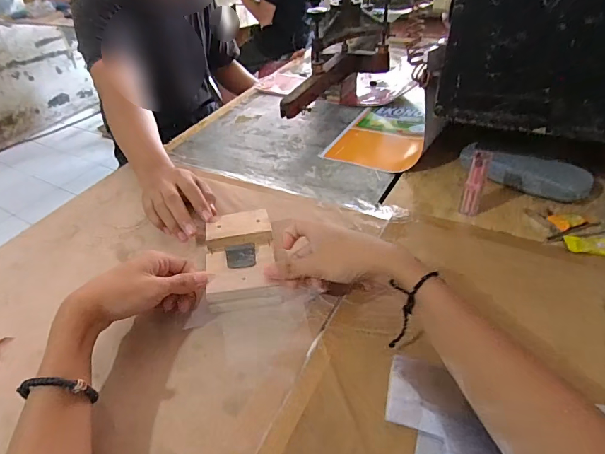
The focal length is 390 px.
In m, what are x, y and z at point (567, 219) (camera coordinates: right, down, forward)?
(0.304, -0.009, 0.486)

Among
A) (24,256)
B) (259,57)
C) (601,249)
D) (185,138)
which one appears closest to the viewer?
(601,249)

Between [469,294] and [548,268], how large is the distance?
9.4 centimetres

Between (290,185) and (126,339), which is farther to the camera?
(290,185)

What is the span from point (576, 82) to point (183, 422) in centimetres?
49.8

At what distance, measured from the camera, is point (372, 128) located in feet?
2.43

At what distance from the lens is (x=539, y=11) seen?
405 mm

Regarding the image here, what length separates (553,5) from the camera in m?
0.40

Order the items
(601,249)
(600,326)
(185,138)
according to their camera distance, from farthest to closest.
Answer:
(185,138) → (601,249) → (600,326)

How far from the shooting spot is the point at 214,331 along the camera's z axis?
15.63 inches

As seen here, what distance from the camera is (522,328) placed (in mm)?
390

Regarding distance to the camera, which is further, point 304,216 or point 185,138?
point 185,138

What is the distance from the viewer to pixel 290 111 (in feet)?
2.18

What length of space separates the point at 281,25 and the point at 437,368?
7.362 feet

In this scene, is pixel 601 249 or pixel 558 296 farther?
pixel 601 249

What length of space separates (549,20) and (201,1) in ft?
3.14

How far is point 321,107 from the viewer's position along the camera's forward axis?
2.713 feet

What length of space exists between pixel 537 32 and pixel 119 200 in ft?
1.87

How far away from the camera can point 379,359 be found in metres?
0.36

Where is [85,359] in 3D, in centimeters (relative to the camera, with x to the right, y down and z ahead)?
(-18.5, 11.3, 32.2)

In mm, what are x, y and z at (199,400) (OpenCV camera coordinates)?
(-92, 155, 346)

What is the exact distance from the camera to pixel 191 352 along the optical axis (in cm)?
38.2

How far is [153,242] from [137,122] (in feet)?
0.84
